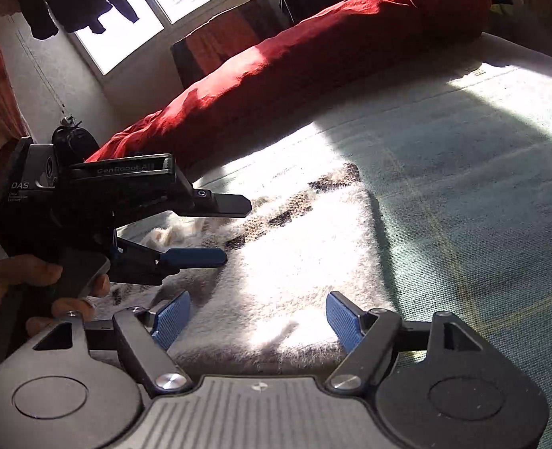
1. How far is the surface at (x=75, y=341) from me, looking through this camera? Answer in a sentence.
In this image, the depth of the surface at (x=75, y=341) is roughly 61 mm.
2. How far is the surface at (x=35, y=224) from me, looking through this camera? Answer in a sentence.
In this image, the depth of the surface at (x=35, y=224) is roughly 145 mm.
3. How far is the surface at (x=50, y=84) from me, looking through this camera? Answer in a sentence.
In this image, the depth of the surface at (x=50, y=84) is roughly 1540 mm.
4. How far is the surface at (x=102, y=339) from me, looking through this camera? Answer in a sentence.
In this image, the depth of the surface at (x=102, y=339) is roughly 74 mm.
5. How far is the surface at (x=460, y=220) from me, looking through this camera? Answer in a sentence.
In this image, the depth of the surface at (x=460, y=220) is roughly 203 mm.
